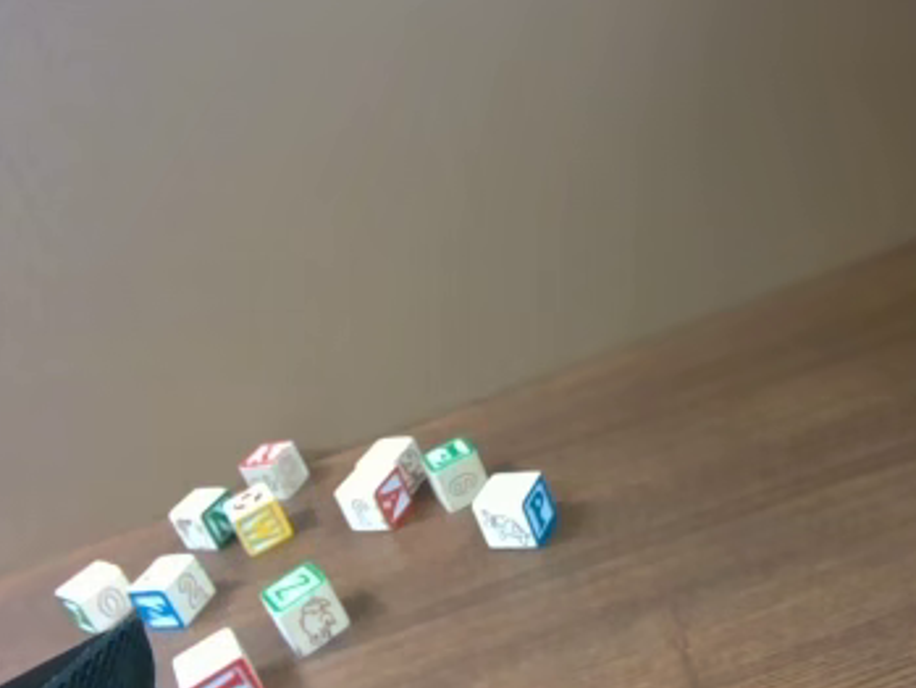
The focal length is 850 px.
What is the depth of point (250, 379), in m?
0.62
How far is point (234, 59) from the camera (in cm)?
53.9
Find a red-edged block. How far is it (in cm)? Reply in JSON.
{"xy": [219, 684], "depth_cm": 39.6}
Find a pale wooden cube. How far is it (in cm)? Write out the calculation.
Position in the image: (300, 600)
Opposite edges: (284, 575), (328, 641)
Span in the image = sqrt((328 - 284)**2 + (641 - 575)**2) = 79 px
Physical span ~ 4.0 cm
Distance from the camera = focal length * physical span / span in the image = 850 * 4.0 / 79 = 43.0 cm
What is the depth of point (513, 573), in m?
0.44
